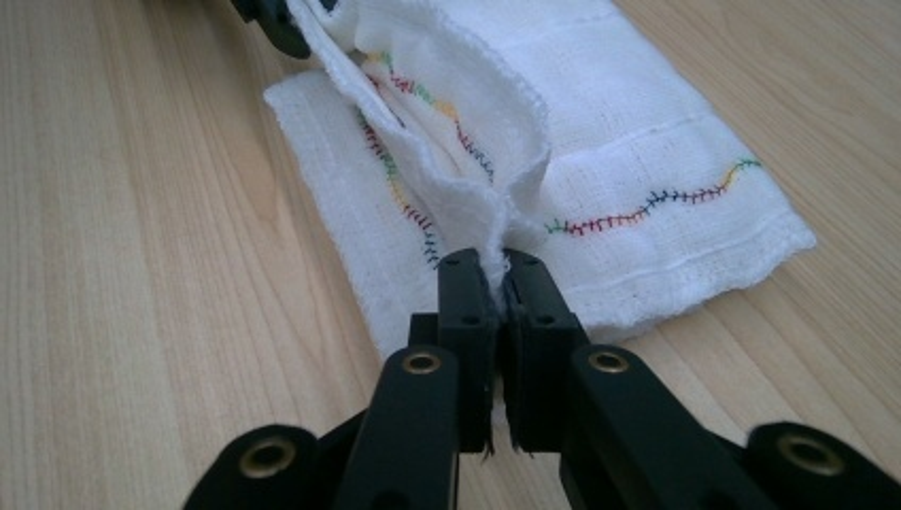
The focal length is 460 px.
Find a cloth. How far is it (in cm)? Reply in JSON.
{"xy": [508, 130], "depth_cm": 12.0}
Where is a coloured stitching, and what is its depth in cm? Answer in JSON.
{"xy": [574, 228], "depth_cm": 13.1}
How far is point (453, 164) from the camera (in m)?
0.126
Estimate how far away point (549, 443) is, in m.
0.077
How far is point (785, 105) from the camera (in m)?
0.196
